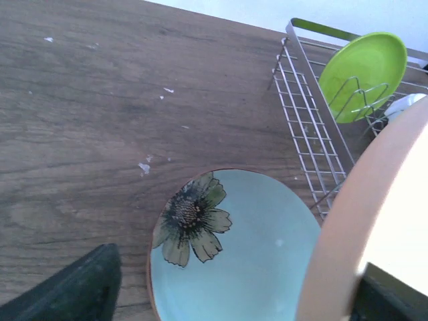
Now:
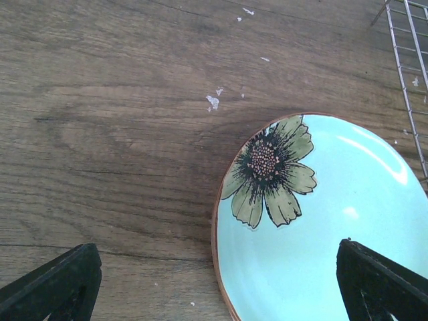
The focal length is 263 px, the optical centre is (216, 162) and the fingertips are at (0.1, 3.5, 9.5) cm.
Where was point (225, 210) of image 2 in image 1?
[157, 257]
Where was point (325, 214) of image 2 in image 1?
[240, 245]
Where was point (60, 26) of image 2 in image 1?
[5, 121]
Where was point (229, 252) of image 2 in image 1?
[164, 290]
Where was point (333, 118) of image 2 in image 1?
[237, 170]
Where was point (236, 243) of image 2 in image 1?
[169, 282]
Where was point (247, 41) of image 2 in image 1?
[169, 114]
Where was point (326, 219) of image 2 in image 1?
[242, 249]
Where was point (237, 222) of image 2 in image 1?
[168, 264]
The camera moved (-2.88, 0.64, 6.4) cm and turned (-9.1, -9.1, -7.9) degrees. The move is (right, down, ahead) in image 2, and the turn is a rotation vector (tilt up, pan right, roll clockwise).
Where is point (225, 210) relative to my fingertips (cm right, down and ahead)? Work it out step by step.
Match in image 1: (157, 257)
Lens distortion: small
Corrected for the turn = (157, 257) rotated by (9.1, 9.1, 7.9) degrees = (192, 205)
Disparity in x = 192 - 225 = -33 px
Pixels from centre = 192 - 216 = -24 px
Depth = (focal length × move right - pixels from centre × move ahead) / disparity = (263 × (-2.88) - (-24) × 6.4) / (-33) = (-757.44 - (-153.6)) / (-33) = -603.84 / (-33) = 18.3 cm
Right of the camera = (x - centre x) × depth / focal length = (225 - 216) × 18.3 / 263 = 0.6 cm
Down from the camera = (y - centre y) × depth / focal length = (210 - 162) × 18.3 / 263 = 3.3 cm
From the fingertips = (right, down, depth) - fingertips = (0.6, 3.3, 18.3) - (0.1, 3.5, 9.5) = (0.5, -0.2, 8.8) cm
Is that point where the fingertips would close? no
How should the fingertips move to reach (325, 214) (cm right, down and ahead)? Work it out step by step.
Match in image 1: (240, 245)
Lens distortion: small
Corrected for the turn = (240, 245) rotated by (9.1, 9.1, 7.9) degrees = (273, 208)
Disparity in x = 273 - 325 = -52 px
Pixels from centre = 273 - 216 = 57 px
Depth = (focal length × move right - pixels from centre × move ahead) / disparity = (263 × (-2.88) - 57 × 6.4) / (-52) = (-757.44 - 364.8) / (-52) = -1122.24 / (-52) = 21.6 cm
Right of the camera = (x - centre x) × depth / focal length = (325 - 216) × 21.6 / 263 = 9.0 cm
Down from the camera = (y - centre y) × depth / focal length = (214 - 162) × 21.6 / 263 = 4.3 cm
From the fingertips = (right, down, depth) - fingertips = (9.0, 4.3, 21.6) - (0.1, 3.5, 9.5) = (8.9, 0.8, 12.1) cm
Is that point where the fingertips would close? no
